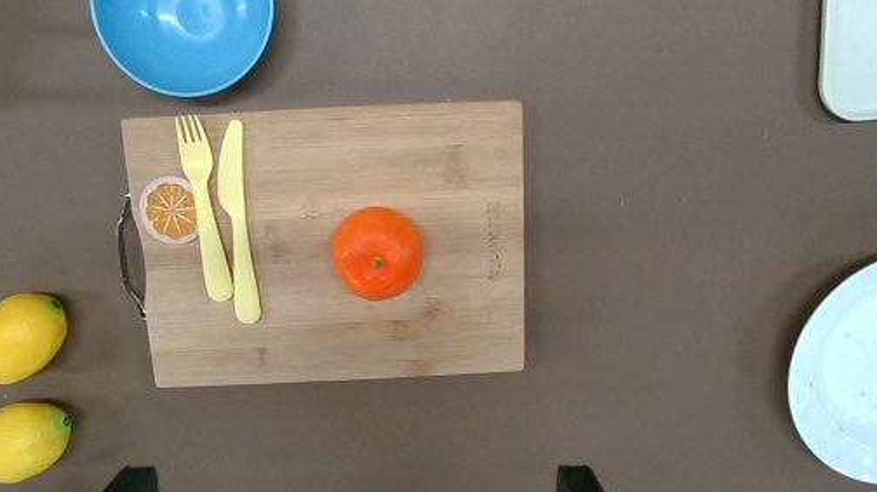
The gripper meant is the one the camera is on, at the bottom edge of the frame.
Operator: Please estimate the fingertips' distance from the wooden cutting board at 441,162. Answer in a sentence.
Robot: That's about 41.8 cm.
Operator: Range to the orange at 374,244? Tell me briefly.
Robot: Somewhere near 52.1 cm.
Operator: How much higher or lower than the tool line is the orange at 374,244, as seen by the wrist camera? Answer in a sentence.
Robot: Move 1.7 cm up.
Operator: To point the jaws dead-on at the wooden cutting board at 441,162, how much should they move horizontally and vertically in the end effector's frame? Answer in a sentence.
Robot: Move 4.2 cm right and 8.0 cm up.
